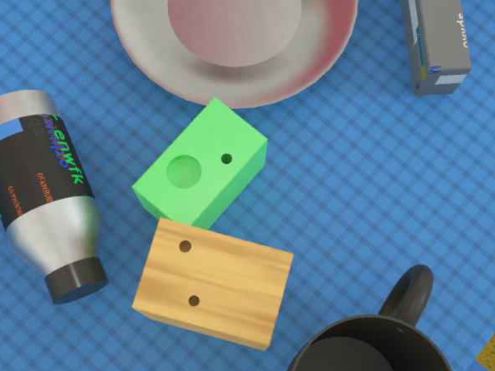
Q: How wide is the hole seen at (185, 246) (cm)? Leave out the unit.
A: 0.6
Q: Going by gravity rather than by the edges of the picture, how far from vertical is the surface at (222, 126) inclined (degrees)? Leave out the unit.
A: 90
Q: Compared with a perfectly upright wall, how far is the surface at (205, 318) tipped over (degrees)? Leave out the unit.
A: 90
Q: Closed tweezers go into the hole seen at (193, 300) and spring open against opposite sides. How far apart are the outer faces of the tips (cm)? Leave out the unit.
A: 0.5
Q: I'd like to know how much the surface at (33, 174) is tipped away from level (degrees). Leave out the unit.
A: 7
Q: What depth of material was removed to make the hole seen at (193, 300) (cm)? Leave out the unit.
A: 1.0
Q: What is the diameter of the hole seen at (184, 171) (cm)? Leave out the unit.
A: 1.8
